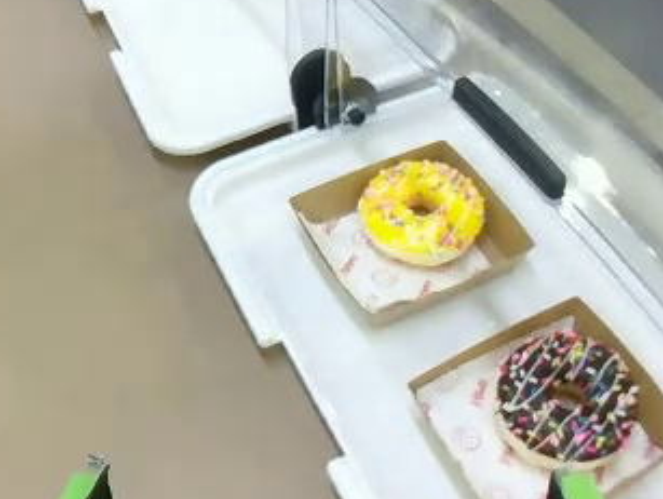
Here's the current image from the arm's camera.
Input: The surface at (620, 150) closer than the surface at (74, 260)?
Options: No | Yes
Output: Yes
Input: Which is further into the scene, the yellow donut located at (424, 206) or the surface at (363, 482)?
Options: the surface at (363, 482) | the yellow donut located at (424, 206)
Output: the yellow donut located at (424, 206)
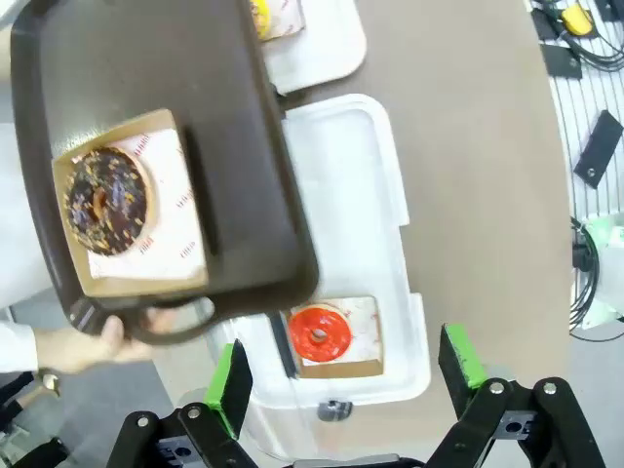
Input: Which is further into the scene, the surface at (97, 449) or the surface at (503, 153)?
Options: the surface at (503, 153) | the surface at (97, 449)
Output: the surface at (97, 449)
